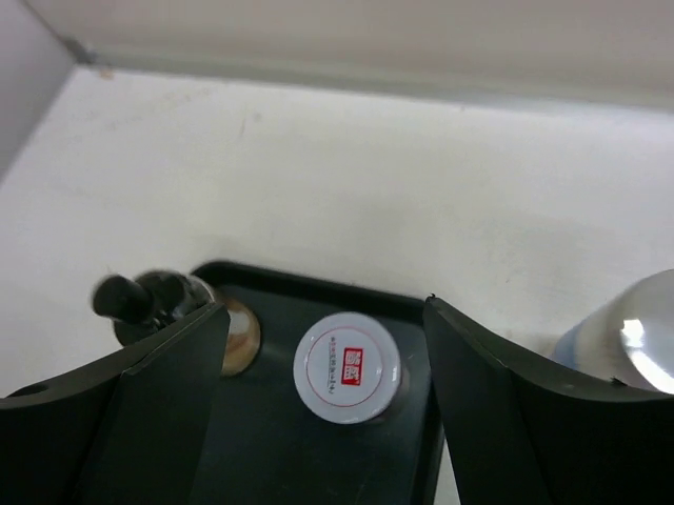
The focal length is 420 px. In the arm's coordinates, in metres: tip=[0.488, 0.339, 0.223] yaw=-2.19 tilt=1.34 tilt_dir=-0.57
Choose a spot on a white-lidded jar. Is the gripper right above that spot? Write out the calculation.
White-lidded jar: at (348, 368)
Going straight down, the gripper lands at: (366, 362)
Offset right in the picture ≈ -0.010 m
Offset up in the picture ≈ -0.003 m
Picture right, in the arm's axes = (cos(yaw), sin(yaw)) = (cos(-2.19), sin(-2.19)) = (-0.580, -0.814)
Picture up, in the arm's axes = (-sin(yaw), cos(yaw)) = (0.814, -0.580)
Move = offset right · picture right + offset up · picture up = -0.010 · (-0.580, -0.814) + (-0.003) · (0.814, -0.580) = (0.003, 0.010) m
New position = tip + move = (0.488, 0.339) + (0.003, 0.010) = (0.491, 0.349) m
Length of the move = √(0.003² + 0.010²) = 0.010 m
Lined up (within 0.02 m)? 0.010 < 0.02, so yes
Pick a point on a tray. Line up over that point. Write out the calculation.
Tray: at (270, 452)
Going straight down, the gripper lands at: (366, 362)
Offset right in the picture ≈ -0.092 m
Offset up in the picture ≈ -0.043 m
Picture right, in the arm's axes = (cos(yaw), sin(yaw)) = (cos(-2.19), sin(-2.19)) = (-0.580, -0.814)
Picture up, in the arm's axes = (-sin(yaw), cos(yaw)) = (0.814, -0.580)
Move = offset right · picture right + offset up · picture up = -0.092 · (-0.580, -0.814) + (-0.043) · (0.814, -0.580) = (0.018, 0.100) m
New position = tip + move = (0.488, 0.339) + (0.018, 0.100) = (0.506, 0.439) m
Length of the move = √(0.018² + 0.100²) = 0.102 m
Lined up before moving (within 0.02 m)? 0.102 ≥ 0.02, so no
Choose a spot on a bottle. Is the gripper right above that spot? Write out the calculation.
Bottle: at (623, 344)
Going straight down, the gripper lands at: (366, 362)
Offset right in the picture ≈ 0.112 m
Offset up in the picture ≈ -0.010 m, ignoring height (the point only appears above the landing spot because of the viewpoint)
Picture right, in the arm's axes = (cos(yaw), sin(yaw)) = (cos(-2.19), sin(-2.19)) = (-0.580, -0.814)
Picture up, in the arm's axes = (-sin(yaw), cos(yaw)) = (0.814, -0.580)
Move = offset right · picture right + offset up · picture up = 0.112 · (-0.580, -0.814) + (-0.010) · (0.814, -0.580) = (-0.073, -0.085) m
New position = tip + move = (0.488, 0.339) + (-0.073, -0.085) = (0.415, 0.254) m
Length of the move = √((-0.073)² + (-0.085)²) = 0.112 m
Lined up (within 0.02 m)? 0.112 ≥ 0.02, so no
